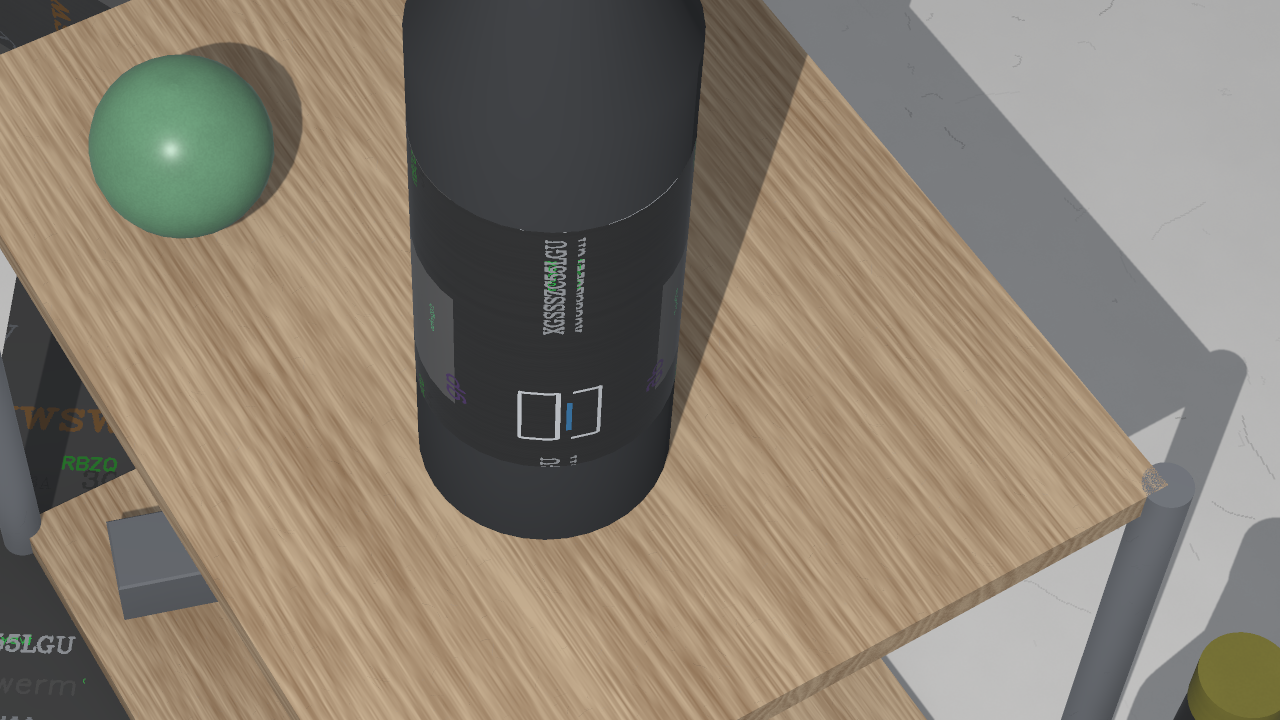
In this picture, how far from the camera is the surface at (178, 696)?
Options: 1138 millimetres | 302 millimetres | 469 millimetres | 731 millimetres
1138 millimetres
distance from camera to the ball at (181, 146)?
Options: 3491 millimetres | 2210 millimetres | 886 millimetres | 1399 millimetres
886 millimetres
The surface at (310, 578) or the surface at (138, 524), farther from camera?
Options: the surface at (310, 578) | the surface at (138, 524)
the surface at (138, 524)
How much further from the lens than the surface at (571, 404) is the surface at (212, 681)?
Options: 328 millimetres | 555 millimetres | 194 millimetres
328 millimetres
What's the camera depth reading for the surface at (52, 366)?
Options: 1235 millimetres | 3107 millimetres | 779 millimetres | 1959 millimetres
1235 millimetres
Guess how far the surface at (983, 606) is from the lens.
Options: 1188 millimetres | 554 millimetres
1188 millimetres
